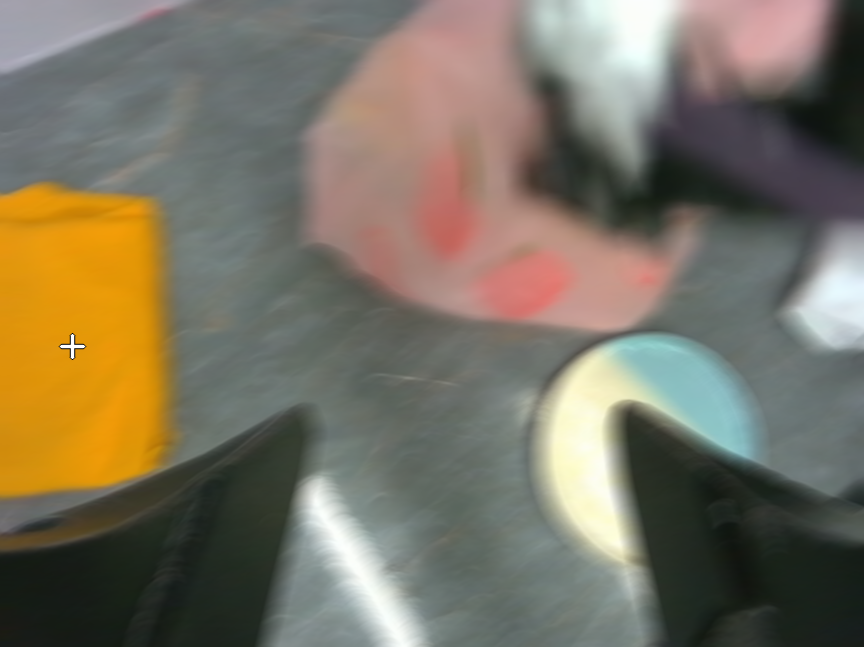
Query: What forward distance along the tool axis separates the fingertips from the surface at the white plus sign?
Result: 7.7 in.
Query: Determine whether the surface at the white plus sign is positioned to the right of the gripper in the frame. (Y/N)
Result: N.
